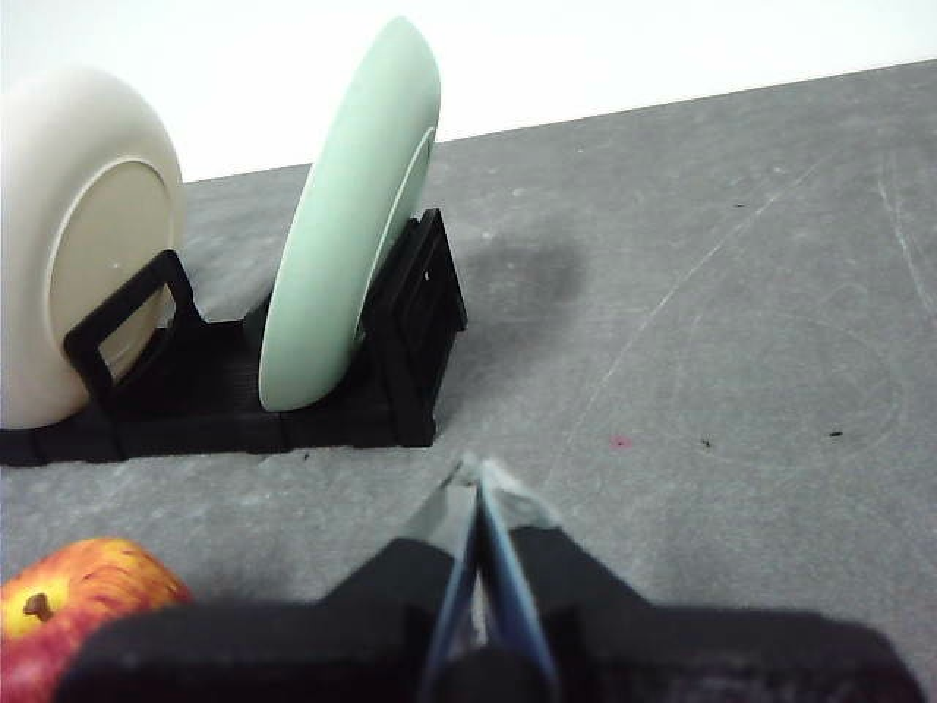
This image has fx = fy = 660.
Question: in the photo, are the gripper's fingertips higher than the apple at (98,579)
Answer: Yes.

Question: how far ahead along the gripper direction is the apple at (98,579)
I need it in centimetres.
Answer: Looks like 5.2 centimetres.

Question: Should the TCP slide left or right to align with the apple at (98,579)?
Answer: The answer is left.

